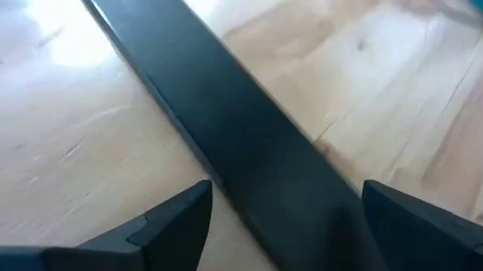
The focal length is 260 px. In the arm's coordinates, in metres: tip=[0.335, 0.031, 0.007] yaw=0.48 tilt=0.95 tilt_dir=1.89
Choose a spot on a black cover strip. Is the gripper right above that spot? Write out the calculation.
Black cover strip: at (296, 204)
Going straight down, the gripper lands at: (279, 202)
Offset right in the picture ~ 0.008 m
Offset up in the picture ~ 0.000 m
Picture right, in the arm's axes = (cos(yaw), sin(yaw)) = (cos(0.48), sin(0.48)) = (0.887, 0.462)
Picture up, in the arm's axes = (-sin(yaw), cos(yaw)) = (-0.462, 0.887)
Move = offset right * picture right + offset up * picture up = 0.008 * (0.887, 0.462) + 0.000 * (-0.462, 0.887) = (0.007, 0.004) m
New position = tip + move = (0.335, 0.031) + (0.007, 0.004) = (0.342, 0.035) m
Distance to move = sqrt(0.007**2 + 0.004**2) = 0.008 m
Lined up (within 0.02 m)? 0.008 < 0.02, so yes
